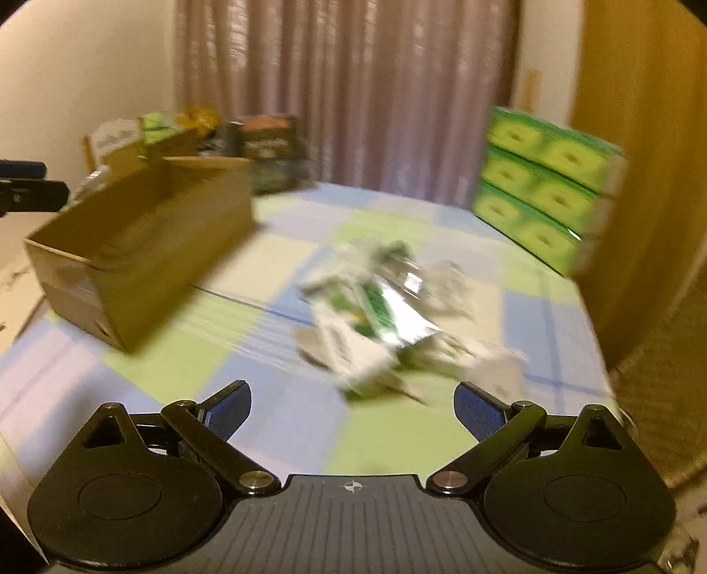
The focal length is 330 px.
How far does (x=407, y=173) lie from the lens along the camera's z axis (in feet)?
4.932

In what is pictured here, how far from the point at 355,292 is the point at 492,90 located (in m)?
1.329

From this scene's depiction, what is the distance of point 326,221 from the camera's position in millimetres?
600

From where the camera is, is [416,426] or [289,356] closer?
[416,426]

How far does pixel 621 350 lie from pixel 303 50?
1731 mm

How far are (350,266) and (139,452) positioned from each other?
349 millimetres

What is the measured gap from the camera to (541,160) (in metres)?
0.475

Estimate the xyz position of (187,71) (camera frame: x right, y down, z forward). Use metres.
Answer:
(-0.977, -1.384, 1.402)

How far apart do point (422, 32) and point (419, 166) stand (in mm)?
670

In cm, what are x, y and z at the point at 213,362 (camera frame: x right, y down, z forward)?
(-14.9, 6.1, 32.8)

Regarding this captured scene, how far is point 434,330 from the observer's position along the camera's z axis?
12.50 inches

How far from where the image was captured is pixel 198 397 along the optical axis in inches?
11.34

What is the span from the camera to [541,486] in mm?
46

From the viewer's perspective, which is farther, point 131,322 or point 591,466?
point 131,322

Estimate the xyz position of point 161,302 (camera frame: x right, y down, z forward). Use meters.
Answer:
(-0.243, -0.004, 0.370)

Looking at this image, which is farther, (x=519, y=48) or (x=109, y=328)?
(x=519, y=48)

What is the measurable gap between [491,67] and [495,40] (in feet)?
0.442

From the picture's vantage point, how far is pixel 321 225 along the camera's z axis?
0.581 m

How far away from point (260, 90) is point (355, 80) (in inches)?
20.07

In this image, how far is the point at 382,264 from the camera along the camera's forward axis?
40.3cm

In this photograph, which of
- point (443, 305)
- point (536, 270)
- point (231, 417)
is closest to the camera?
point (231, 417)

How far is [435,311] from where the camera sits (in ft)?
1.359

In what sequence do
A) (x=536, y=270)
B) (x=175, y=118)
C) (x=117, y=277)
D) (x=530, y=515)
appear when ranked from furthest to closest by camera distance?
(x=175, y=118) → (x=536, y=270) → (x=117, y=277) → (x=530, y=515)
